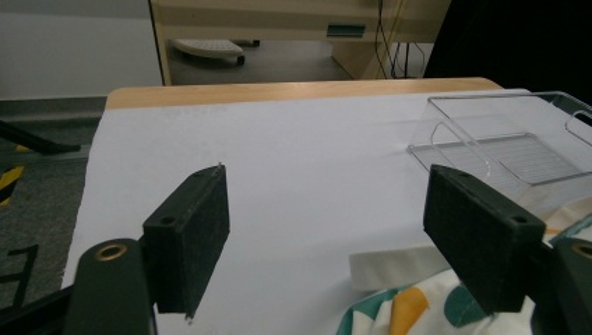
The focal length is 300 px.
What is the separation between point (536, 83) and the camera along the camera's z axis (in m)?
1.143

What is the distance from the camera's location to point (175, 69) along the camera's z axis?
5.689 feet

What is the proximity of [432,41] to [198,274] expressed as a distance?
190.8 cm

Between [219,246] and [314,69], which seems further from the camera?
[314,69]

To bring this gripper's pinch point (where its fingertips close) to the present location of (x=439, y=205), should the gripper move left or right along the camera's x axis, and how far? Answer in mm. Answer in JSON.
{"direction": "right", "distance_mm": 35}

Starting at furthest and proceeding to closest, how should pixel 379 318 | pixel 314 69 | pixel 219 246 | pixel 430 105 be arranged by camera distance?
pixel 314 69 > pixel 430 105 > pixel 379 318 > pixel 219 246

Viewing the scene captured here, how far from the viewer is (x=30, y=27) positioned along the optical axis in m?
1.062

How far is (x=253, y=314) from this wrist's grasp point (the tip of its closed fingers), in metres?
0.162

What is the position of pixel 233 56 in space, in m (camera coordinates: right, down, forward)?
(-0.373, -0.665, 1.809)

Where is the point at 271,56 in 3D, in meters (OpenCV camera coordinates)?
(-0.165, -0.743, 2.022)

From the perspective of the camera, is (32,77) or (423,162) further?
(32,77)

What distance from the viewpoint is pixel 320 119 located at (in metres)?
0.446

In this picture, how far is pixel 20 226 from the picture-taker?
87.1 cm

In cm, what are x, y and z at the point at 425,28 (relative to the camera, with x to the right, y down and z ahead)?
(68.6, -74.1, 160.4)

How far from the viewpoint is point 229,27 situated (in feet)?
4.398

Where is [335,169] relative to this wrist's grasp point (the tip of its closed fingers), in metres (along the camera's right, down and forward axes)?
(0.038, -0.005, 0.255)

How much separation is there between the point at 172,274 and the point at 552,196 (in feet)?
1.159

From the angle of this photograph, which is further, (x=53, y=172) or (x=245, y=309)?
(x=53, y=172)

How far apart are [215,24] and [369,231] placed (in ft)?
4.221

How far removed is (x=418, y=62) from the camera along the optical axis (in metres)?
1.886

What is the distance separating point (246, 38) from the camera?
1399 millimetres

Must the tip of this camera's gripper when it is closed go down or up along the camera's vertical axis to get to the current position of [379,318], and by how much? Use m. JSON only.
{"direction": "down", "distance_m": 0.103}

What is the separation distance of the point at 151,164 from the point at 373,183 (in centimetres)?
25.3

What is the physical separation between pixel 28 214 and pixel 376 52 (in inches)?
64.97

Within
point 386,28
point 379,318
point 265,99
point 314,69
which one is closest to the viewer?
point 379,318

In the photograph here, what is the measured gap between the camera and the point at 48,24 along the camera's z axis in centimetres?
107.2

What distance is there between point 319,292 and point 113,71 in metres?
1.371
